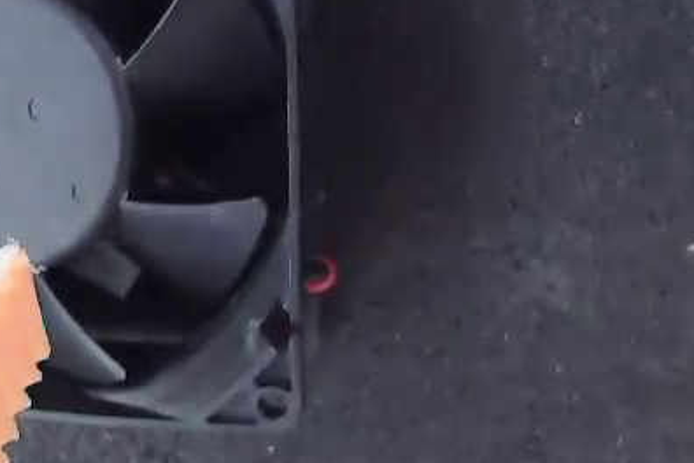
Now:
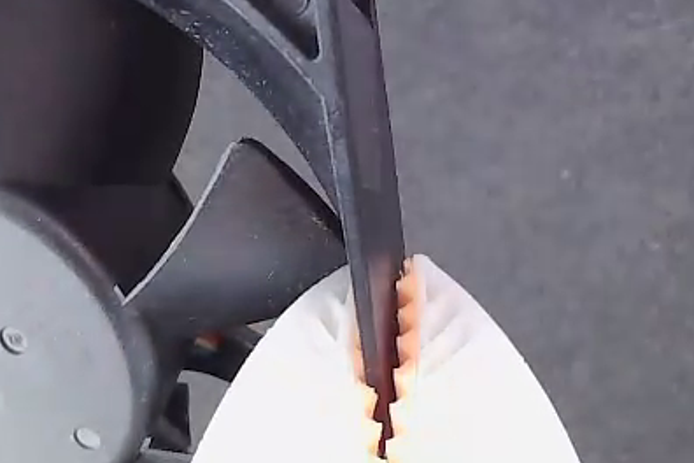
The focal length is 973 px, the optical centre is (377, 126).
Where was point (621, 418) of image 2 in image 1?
out of view
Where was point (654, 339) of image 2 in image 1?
out of view
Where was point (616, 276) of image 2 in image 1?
out of view
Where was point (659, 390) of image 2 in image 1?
out of view
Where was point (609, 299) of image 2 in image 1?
out of view
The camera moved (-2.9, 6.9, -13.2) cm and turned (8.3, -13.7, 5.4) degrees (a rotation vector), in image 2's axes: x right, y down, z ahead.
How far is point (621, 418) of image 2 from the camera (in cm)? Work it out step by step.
In image 1: out of view, so can't triangulate
Depth by eye ≈ 29.8 cm
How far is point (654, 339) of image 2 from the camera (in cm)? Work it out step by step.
In image 1: out of view, so can't triangulate
Depth by eye ≈ 29.4 cm
